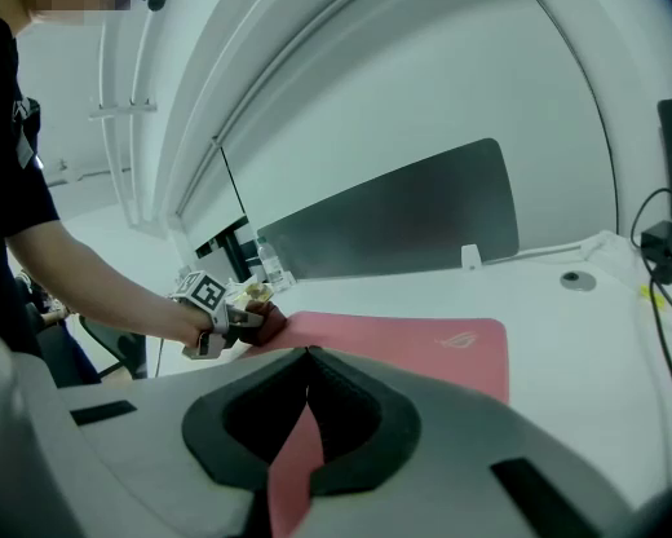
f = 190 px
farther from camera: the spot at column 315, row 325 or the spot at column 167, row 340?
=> The spot at column 167, row 340.
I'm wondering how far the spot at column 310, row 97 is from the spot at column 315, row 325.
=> 87.7 centimeters.
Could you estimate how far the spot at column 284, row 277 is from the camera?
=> 71.1 centimeters.
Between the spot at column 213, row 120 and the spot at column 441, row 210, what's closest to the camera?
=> The spot at column 441, row 210.
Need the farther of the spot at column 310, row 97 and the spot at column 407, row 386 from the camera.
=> The spot at column 310, row 97.
